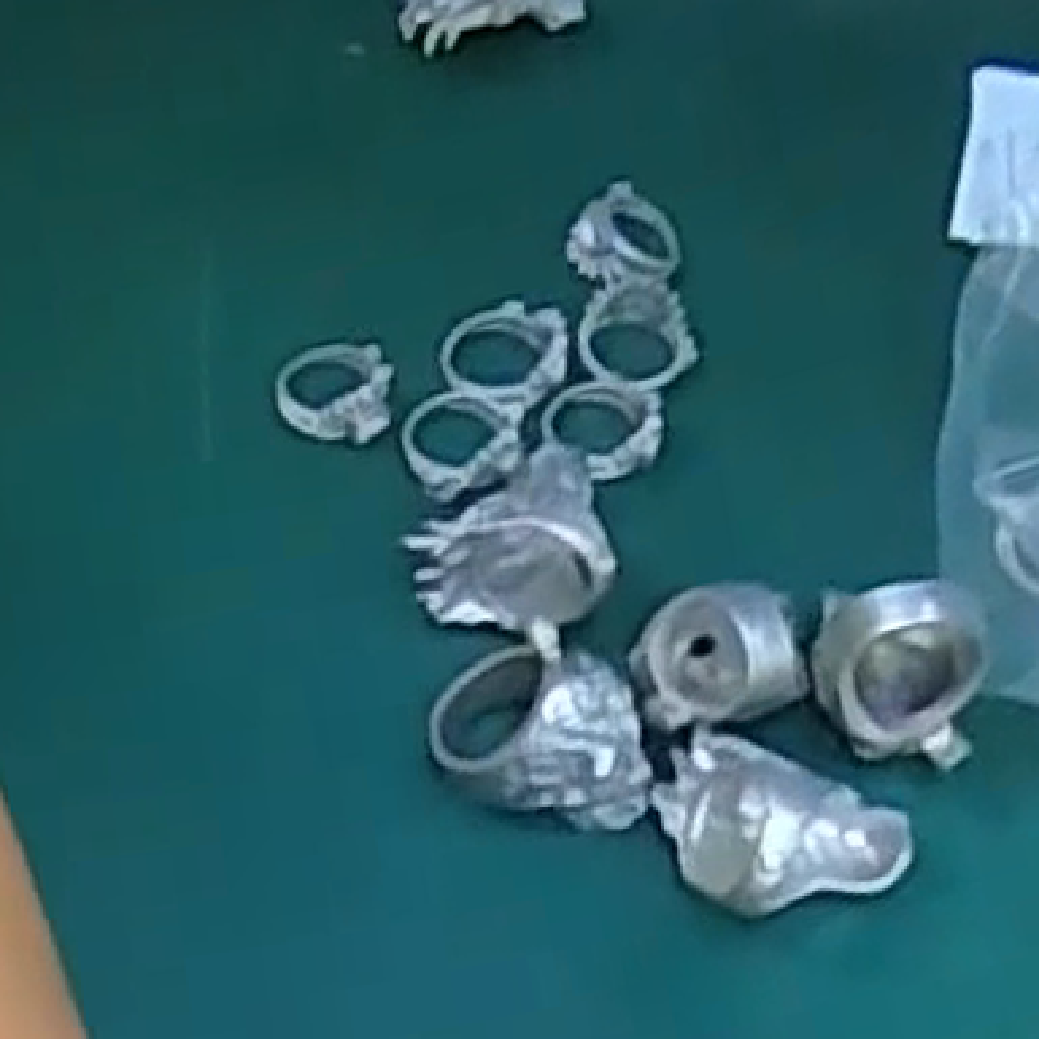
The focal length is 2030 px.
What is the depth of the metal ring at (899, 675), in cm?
33.5
